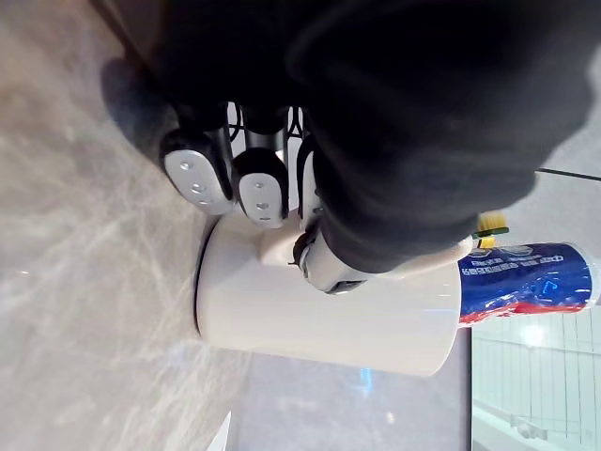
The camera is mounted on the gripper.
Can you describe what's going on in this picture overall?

A black robotic hand with silvery grey fingertips reaches in from the top and is at a smooth white container, shown lying sideways in the frame. Marbled grey-beige surface fills the left side, and a blue and red package and a bit of yellow bristle show behind the container on the right.

How far does the grey marble countertop seen at column 84, row 283 lie from the point of view of this shot?

around 76 mm

depth from camera for the white cup seen at column 329, row 325

around 160 mm

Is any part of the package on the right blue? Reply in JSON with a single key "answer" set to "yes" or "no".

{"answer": "yes"}

am i right that point column 130, row 102 is further from camera than point column 203, row 238

no

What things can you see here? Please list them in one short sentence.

I can see a black and silver robotic hand, a white container, a blue and red package, something with yellow bristles, and a marbled surface.

